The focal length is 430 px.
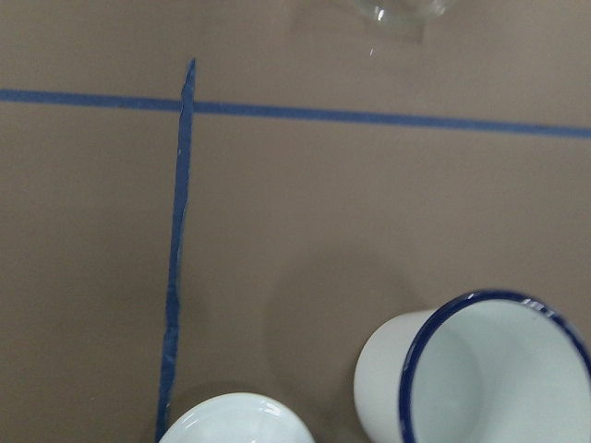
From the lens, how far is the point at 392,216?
1.091 ft

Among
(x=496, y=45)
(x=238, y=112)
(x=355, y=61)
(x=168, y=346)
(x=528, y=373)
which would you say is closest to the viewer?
(x=528, y=373)

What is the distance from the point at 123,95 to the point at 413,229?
0.243 metres

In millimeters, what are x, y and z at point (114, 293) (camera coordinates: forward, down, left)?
(287, 47, 121)

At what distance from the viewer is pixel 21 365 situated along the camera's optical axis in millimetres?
268

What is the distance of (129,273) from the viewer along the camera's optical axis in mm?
292

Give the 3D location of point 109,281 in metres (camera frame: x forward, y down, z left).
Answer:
(0.288, 0.039, 0.125)

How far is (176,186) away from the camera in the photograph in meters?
0.311

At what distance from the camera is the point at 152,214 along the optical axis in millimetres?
304

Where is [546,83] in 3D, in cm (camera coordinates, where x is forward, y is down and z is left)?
(38.7, -12.7, -22.7)

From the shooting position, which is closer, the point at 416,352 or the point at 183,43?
the point at 416,352

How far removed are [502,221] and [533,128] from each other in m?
0.095

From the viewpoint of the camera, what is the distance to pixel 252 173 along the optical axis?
32.3 cm

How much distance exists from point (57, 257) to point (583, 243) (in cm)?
40.3

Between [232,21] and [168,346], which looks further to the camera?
[232,21]

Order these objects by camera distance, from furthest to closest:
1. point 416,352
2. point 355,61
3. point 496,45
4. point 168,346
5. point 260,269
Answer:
1. point 496,45
2. point 355,61
3. point 260,269
4. point 168,346
5. point 416,352

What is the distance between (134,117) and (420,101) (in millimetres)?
231

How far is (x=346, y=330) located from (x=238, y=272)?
0.087 metres

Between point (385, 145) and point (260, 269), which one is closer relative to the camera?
point (260, 269)

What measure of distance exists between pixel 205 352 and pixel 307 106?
0.661 ft

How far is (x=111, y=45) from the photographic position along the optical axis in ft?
1.087

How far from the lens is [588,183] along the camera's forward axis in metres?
0.369

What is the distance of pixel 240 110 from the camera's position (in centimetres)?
33.5
